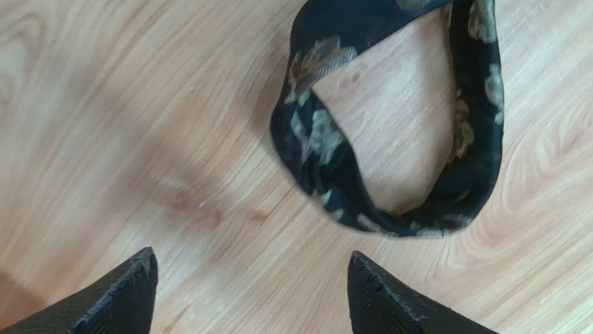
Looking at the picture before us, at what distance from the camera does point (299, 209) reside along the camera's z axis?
22.7 cm

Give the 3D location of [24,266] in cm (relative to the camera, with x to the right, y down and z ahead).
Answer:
(-13.1, 4.8, 21.6)

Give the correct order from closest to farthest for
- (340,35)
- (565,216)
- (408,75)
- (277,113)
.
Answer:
(340,35) → (277,113) → (408,75) → (565,216)

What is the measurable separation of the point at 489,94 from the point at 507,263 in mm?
100

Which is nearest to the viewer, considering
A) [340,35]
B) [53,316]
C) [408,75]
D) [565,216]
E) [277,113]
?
[53,316]

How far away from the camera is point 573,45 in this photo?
22.3cm

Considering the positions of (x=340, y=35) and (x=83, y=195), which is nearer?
(x=340, y=35)

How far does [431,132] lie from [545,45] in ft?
0.20

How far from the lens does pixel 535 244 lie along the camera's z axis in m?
0.25

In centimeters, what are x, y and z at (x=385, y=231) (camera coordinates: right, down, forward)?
(3.9, 2.9, 21.8)

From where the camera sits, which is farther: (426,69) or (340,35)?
(426,69)

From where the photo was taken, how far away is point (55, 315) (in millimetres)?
89

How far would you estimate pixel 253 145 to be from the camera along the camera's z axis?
216 mm

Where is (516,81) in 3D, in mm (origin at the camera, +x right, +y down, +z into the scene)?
(96, -37, 224)

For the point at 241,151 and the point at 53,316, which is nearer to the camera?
the point at 53,316

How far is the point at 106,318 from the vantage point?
9.4 centimetres

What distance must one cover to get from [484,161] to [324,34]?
84 millimetres

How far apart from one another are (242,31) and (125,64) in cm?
5.1

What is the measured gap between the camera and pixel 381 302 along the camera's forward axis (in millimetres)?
111

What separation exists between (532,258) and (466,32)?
0.12 meters

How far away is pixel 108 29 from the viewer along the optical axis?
19.6 centimetres

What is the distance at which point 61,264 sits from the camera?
0.22 meters

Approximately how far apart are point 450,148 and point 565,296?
0.11 metres
